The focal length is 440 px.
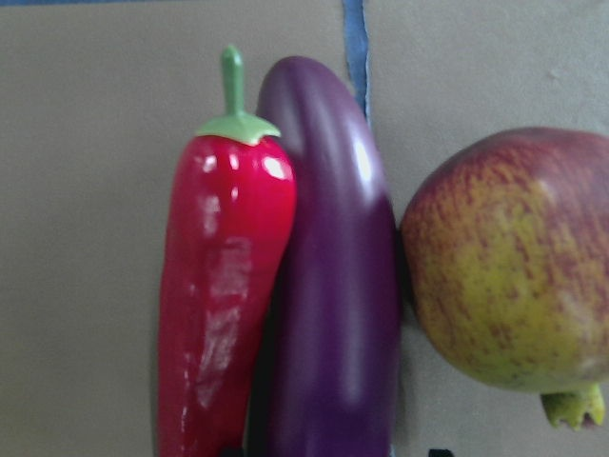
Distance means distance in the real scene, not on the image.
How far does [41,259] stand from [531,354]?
0.16 metres

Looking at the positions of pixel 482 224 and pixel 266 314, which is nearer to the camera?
pixel 482 224

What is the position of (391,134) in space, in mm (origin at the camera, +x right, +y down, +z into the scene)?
(33, -37, 171)

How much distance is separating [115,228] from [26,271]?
35 mm

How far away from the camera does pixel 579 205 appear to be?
0.10m

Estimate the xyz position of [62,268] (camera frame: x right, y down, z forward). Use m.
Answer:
(-0.088, 0.013, 0.160)

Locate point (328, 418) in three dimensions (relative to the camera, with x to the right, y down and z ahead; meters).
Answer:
(0.006, 0.051, 0.121)

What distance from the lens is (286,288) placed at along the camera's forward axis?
12.7cm

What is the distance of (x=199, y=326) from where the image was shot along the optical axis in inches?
4.78

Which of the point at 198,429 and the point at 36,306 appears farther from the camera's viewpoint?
the point at 36,306

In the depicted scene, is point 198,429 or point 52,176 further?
point 52,176

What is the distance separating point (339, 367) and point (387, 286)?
0.03 meters

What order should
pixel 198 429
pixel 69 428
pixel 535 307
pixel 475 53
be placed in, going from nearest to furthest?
pixel 535 307 < pixel 198 429 < pixel 69 428 < pixel 475 53

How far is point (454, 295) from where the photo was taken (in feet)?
0.36

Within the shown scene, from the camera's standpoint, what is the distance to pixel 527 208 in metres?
0.10

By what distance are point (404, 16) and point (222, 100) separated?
0.261ft

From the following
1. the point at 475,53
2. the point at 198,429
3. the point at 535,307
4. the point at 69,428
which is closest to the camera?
the point at 535,307

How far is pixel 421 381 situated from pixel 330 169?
90 millimetres

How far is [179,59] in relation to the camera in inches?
6.62

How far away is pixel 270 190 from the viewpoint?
11.7 cm

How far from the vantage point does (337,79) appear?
0.15 meters

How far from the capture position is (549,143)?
0.353 ft
